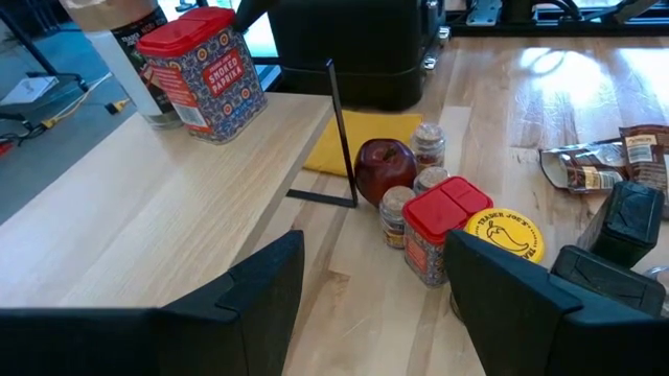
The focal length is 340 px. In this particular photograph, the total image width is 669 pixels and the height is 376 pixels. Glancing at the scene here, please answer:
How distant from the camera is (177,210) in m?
0.227

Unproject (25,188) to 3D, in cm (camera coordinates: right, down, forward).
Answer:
(-184.5, -1.8, 197.9)

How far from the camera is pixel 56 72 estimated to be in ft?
9.529

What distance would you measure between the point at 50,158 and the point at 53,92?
890 mm

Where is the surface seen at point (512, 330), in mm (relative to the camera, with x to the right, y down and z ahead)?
(37, 29, 70)

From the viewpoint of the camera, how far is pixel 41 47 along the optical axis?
3.677 m

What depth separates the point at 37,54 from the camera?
2.819 metres

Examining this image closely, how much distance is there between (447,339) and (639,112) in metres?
0.398

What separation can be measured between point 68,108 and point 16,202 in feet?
3.487

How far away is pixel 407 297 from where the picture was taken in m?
0.312

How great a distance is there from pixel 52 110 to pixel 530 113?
3.372m

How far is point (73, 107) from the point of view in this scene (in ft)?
8.642

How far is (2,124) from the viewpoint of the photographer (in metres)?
2.599

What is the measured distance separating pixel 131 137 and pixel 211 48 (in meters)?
0.129

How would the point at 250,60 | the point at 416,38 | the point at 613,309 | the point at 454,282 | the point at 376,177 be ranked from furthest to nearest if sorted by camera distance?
the point at 416,38, the point at 376,177, the point at 250,60, the point at 454,282, the point at 613,309

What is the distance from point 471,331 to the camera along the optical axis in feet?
0.291

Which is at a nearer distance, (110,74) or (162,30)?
(162,30)

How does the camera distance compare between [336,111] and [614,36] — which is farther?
[614,36]

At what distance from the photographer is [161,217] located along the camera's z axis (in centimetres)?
22.4

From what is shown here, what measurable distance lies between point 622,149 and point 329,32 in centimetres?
37.7

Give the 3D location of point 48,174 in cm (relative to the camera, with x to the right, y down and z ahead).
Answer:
(-175.8, -10.1, 203.5)

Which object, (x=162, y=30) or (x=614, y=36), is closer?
(x=162, y=30)

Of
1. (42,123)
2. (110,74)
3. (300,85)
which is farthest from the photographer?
(110,74)
